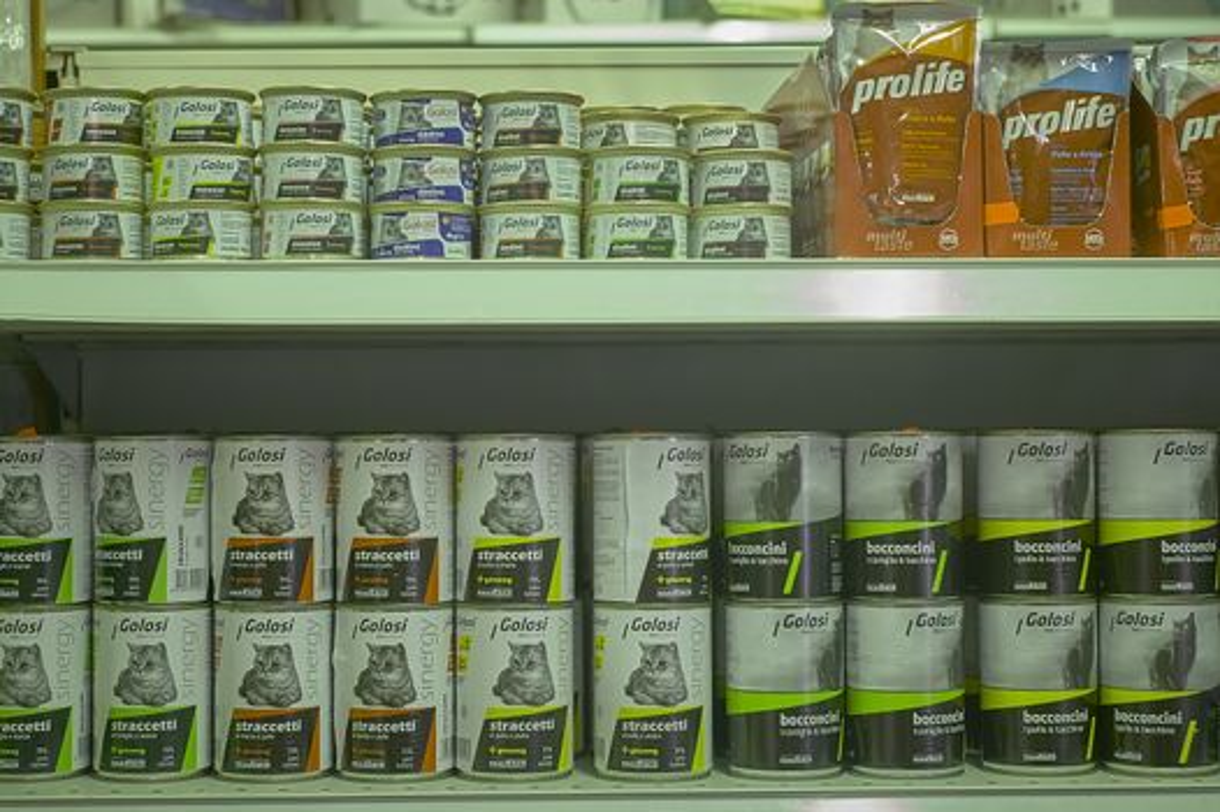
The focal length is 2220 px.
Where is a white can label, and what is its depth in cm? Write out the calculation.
Location: (393, 692)
Edges: (390, 609), (397, 776)
Span in pixels = √((397 - 390)² + (776 - 609)²) = 167 px
True span ≈ 10.5 cm
Distance = focal length · true span / span in pixels = 2220 · 10.5 / 167 = 139.6 cm
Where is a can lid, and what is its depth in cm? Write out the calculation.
Location: (202, 91)
Edges: (149, 91), (253, 96)
Span in pixels = √((253 - 149)² + (96 - 91)²) = 104 px
True span ≈ 6.7 cm
Distance = focal length · true span / span in pixels = 2220 · 6.7 / 104 = 143.0 cm
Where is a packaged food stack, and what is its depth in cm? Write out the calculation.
Location: (516, 604)
Edges: (516, 435), (516, 778)
Span in pixels = 778 - 435 = 343 px
True span ≈ 21.5 cm
Distance = focal length · true span / span in pixels = 2220 · 21.5 / 343 = 139.2 cm
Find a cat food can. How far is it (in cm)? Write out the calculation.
Location: (652, 690)
Edges: (652, 606), (652, 778)
Span in pixels = 778 - 606 = 172 px
True span ≈ 10.8 cm
Distance = focal length · true span / span in pixels = 2220 · 10.8 / 172 = 139.4 cm
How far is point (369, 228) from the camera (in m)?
1.435
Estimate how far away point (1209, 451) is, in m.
1.407
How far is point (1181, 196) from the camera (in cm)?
142.6
